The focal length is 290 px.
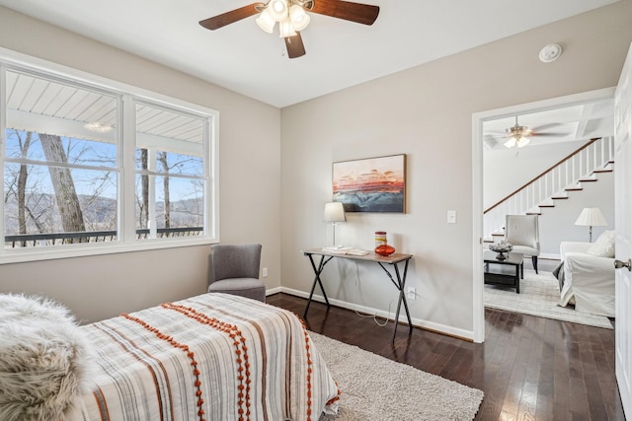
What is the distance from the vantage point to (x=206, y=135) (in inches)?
142

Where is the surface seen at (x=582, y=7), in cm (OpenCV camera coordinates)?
(199, -152, 221)

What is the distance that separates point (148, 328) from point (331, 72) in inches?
116

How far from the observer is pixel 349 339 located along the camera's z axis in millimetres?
2799

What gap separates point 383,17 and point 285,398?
9.04 ft

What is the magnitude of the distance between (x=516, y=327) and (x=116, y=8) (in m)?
4.56

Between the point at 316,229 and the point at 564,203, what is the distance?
5999 mm

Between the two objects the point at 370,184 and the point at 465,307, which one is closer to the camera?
the point at 465,307

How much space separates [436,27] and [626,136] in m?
1.54

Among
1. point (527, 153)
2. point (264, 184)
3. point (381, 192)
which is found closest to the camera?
point (381, 192)

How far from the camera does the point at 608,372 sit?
219 cm

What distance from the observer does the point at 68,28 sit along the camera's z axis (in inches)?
97.3

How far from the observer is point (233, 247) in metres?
3.39

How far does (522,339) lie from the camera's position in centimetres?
274

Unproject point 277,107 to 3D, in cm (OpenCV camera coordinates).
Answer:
(-56, -152, 436)

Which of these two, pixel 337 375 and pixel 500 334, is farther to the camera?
pixel 500 334

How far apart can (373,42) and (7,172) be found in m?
3.23

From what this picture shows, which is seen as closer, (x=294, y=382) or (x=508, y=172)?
(x=294, y=382)

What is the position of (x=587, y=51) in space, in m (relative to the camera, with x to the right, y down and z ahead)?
(2.08, -1.22, 2.26)

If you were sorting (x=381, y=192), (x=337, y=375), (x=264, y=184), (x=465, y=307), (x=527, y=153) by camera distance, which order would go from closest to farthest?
(x=337, y=375), (x=465, y=307), (x=381, y=192), (x=264, y=184), (x=527, y=153)

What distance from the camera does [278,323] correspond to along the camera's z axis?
1625 mm

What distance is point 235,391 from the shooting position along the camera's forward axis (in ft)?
4.50

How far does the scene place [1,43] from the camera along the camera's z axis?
2.21m
